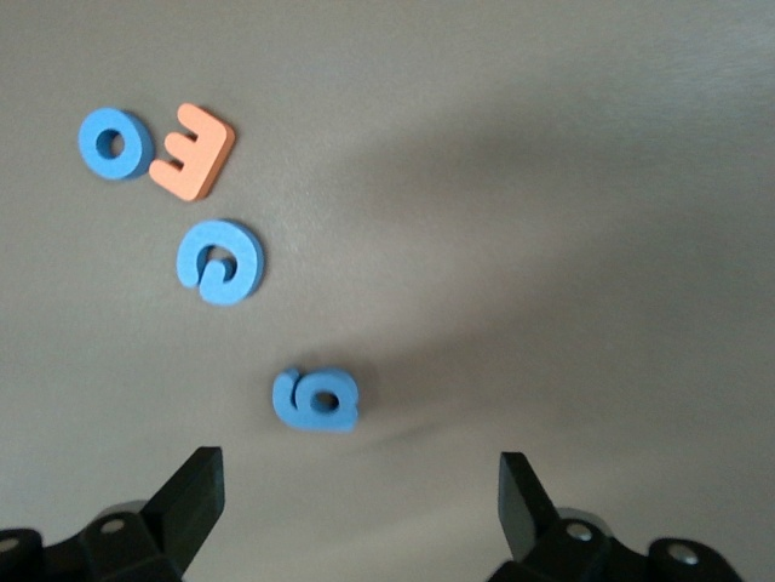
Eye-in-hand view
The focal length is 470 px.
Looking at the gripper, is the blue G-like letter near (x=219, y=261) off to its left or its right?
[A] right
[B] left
[B] left
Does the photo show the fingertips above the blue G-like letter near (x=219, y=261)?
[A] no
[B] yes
[A] no
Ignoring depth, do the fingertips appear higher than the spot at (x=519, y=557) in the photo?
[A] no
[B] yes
[B] yes
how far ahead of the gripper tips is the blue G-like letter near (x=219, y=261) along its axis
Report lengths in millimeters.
11mm
